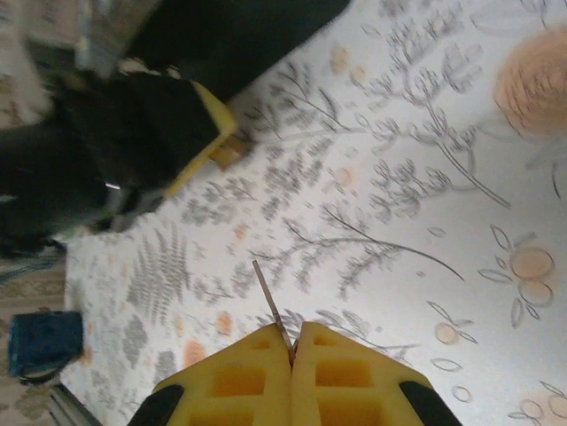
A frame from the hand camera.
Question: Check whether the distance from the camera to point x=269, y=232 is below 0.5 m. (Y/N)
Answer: Y

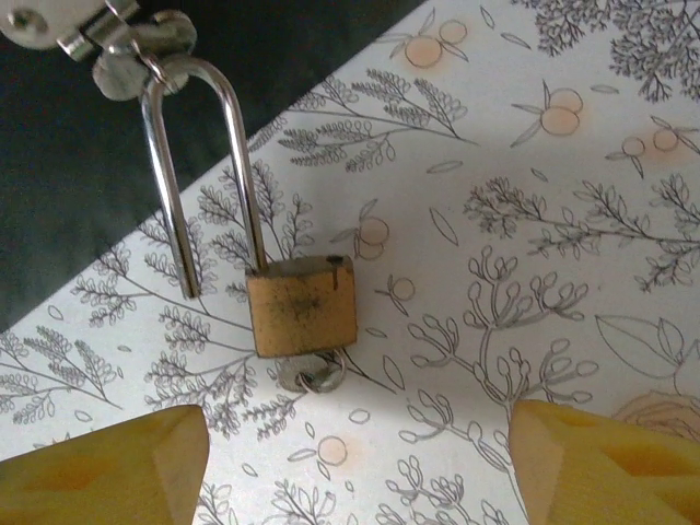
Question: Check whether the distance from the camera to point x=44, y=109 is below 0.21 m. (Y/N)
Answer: Y

